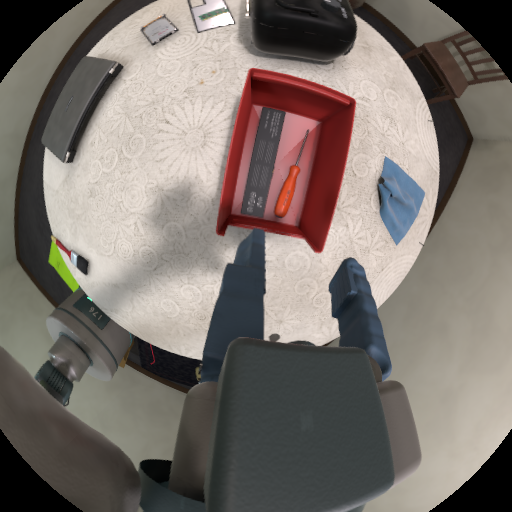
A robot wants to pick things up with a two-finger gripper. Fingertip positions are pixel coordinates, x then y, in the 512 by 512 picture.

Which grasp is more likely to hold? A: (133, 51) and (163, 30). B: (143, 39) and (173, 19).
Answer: B

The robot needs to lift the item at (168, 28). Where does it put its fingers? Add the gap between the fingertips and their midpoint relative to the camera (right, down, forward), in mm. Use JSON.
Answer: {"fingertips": [[142, 39], [174, 20]], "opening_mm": 90, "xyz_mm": [-232, -538, 147]}

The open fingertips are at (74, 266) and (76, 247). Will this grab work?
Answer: Yes

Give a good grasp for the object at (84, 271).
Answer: [[74, 244], [75, 269]]

